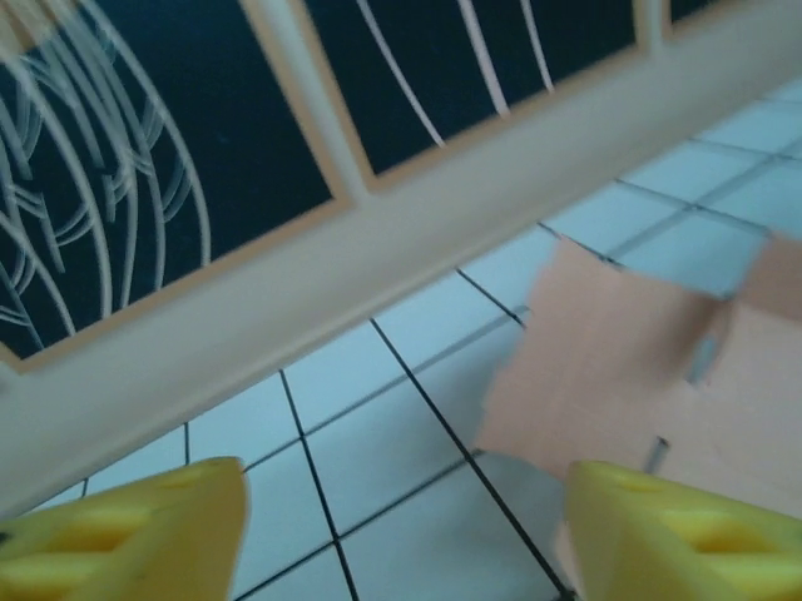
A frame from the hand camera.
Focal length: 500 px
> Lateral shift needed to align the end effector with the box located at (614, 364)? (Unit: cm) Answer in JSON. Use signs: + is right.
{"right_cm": 9.1}
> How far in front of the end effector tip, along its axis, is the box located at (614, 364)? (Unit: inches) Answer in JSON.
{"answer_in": 4.4}
